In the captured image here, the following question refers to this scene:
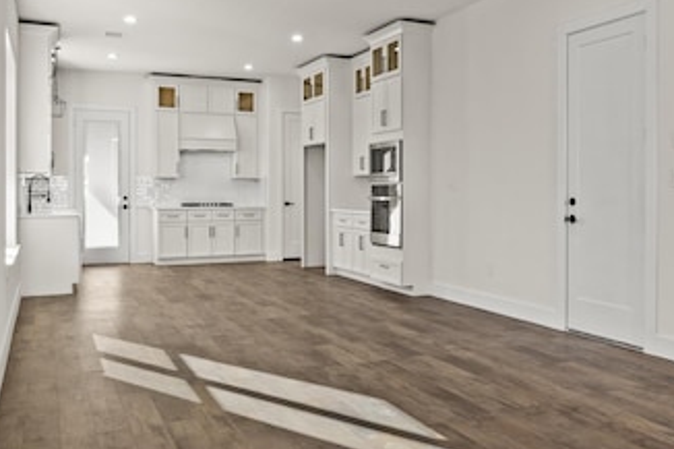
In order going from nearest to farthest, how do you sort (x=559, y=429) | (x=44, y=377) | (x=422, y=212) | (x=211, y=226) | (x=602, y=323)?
(x=559, y=429) → (x=44, y=377) → (x=602, y=323) → (x=422, y=212) → (x=211, y=226)

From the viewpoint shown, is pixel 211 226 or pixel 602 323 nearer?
pixel 602 323

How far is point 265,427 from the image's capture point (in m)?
3.16

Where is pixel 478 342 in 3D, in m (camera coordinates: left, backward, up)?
(-1.02, -4.86, -0.84)

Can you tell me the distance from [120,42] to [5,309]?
15.1 ft

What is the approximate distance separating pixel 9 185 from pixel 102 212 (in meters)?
4.63

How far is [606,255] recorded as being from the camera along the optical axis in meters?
4.89

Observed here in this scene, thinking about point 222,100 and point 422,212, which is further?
point 222,100

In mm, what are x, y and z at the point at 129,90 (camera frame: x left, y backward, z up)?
(3083, -10183, 2018)

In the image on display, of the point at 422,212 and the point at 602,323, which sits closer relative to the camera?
the point at 602,323

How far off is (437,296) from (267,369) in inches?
124

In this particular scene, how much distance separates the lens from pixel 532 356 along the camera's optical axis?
4436 mm

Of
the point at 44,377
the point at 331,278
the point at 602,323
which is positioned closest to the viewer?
the point at 44,377

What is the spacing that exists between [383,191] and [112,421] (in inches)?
184

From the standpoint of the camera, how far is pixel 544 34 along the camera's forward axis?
5.40 meters

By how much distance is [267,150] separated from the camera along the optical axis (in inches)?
411

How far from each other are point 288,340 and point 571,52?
307 centimetres

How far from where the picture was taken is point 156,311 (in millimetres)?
6143

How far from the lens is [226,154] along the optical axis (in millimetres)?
10749

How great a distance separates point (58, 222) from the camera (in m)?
7.01

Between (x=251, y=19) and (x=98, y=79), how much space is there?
13.1 feet

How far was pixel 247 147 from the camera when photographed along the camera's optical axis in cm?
1058

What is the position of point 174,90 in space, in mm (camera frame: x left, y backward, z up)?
(2400, -10126, 2013)
